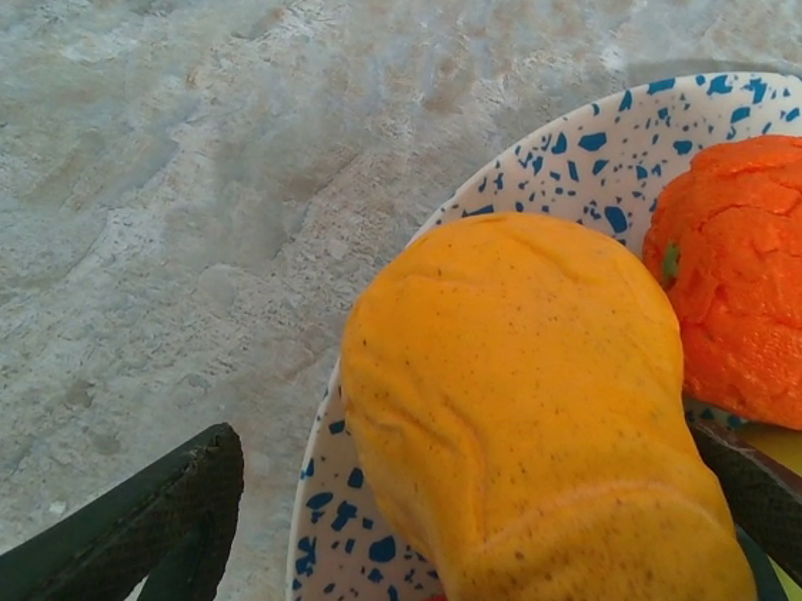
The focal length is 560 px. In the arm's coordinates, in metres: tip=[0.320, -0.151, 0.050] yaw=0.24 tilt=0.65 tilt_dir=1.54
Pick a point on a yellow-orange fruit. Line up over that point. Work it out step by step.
Yellow-orange fruit: pixel (514, 401)
Where the gripper would land: (462, 453)
Gap right in the image ~ 0.003 m
Gap up in the image ~ 0.011 m
Image right, in the arm's axes = (cos(yaw), sin(yaw)) = (cos(0.24), sin(0.24)) = (0.971, 0.238)
Image up, in the arm's axes = (-sin(yaw), cos(yaw)) = (-0.238, 0.971)
Move = gap right * image right + gap up * image up = 0.003 * (0.971, 0.238) + 0.011 * (-0.238, 0.971) = (0.000, 0.011) m
Goal = tip + move = (0.320, -0.151) + (0.000, 0.011) = (0.320, -0.140) m
Length of the move = sqrt(0.000**2 + 0.011**2) = 0.011 m
Lined up already (within 0.02 m)? 0.011 < 0.02, so yes
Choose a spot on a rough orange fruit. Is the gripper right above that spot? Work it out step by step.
Rough orange fruit: pixel (799, 287)
Where the gripper would land: (462, 453)
Gap right in the image ~ 0.057 m
Gap up in the image ~ 0.027 m
Image right, in the arm's axes = (cos(yaw), sin(yaw)) = (cos(0.24), sin(0.24)) = (0.971, 0.238)
Image up, in the arm's axes = (-sin(yaw), cos(yaw)) = (-0.238, 0.971)
Move = gap right * image right + gap up * image up = 0.057 * (0.971, 0.238) + 0.027 * (-0.238, 0.971) = (0.049, 0.040) m
Goal = tip + move = (0.320, -0.151) + (0.049, 0.040) = (0.369, -0.111) m
Length of the move = sqrt(0.049**2 + 0.040**2) = 0.063 m
Lined up (within 0.02 m)? 0.063 >= 0.02, so no
